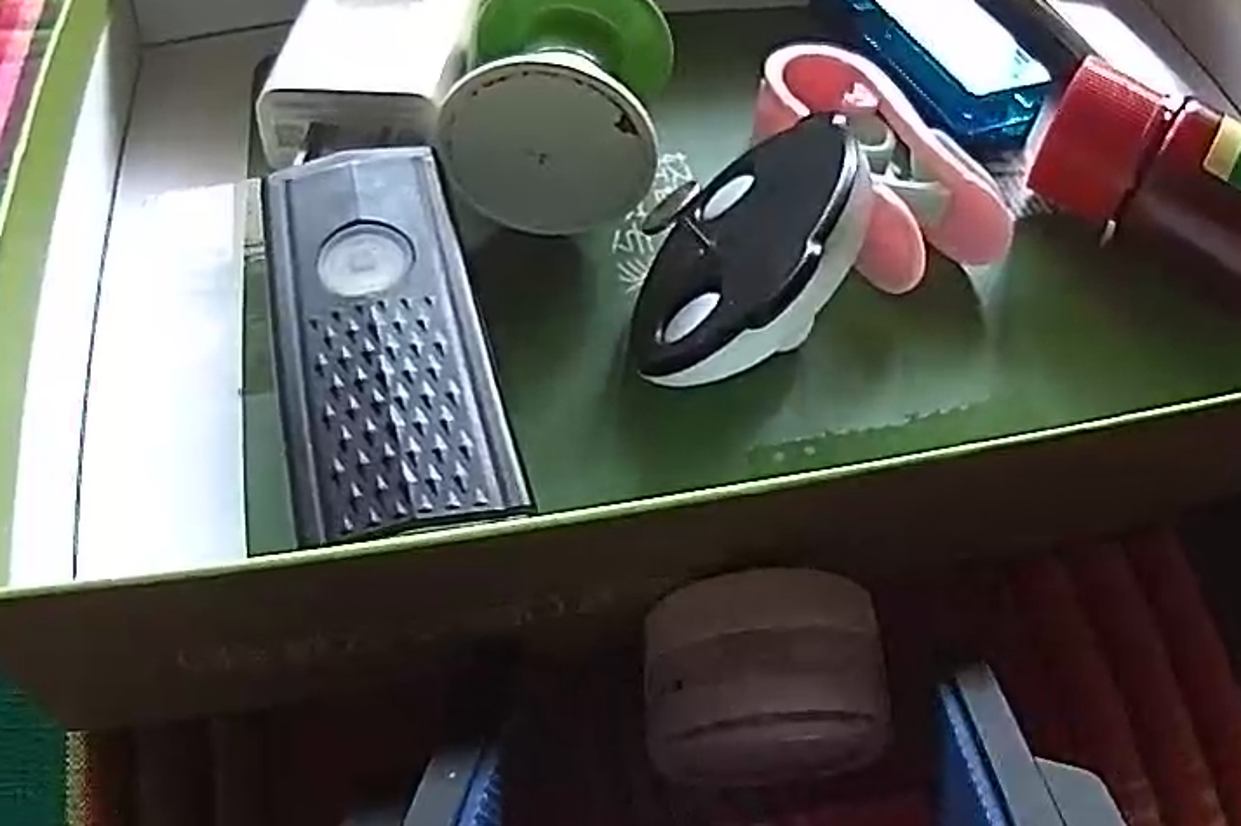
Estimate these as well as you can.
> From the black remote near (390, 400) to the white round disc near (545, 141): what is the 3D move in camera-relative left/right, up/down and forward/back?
Right 1.3cm, up 3.9cm and forward 3.3cm.
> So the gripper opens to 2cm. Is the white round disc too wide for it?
Yes.
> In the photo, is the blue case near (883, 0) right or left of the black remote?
Right.
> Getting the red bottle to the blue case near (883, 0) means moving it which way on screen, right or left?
Left.
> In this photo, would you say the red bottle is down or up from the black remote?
Up.
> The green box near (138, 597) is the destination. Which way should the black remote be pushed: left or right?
Left.
